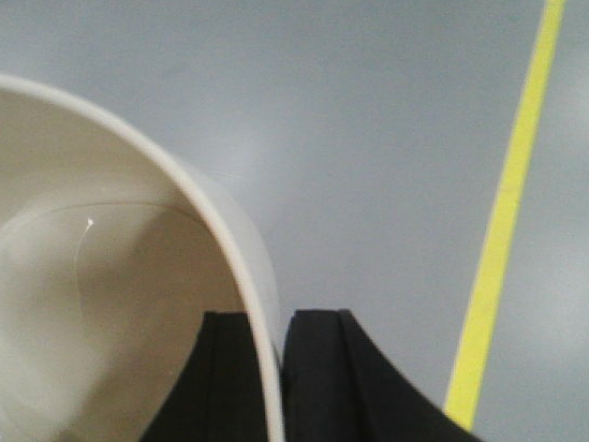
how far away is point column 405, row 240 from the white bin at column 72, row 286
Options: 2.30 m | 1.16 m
1.16 m
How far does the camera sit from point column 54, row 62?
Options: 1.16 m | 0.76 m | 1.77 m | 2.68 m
1.77 m
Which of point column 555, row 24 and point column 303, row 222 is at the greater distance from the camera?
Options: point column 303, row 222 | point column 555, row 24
point column 555, row 24
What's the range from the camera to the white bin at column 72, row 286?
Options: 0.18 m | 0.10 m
0.18 m
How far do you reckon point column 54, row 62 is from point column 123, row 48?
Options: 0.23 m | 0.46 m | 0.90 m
0.23 m
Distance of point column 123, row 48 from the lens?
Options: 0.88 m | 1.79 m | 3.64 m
1.79 m
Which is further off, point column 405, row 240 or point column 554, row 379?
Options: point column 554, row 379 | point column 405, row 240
point column 405, row 240
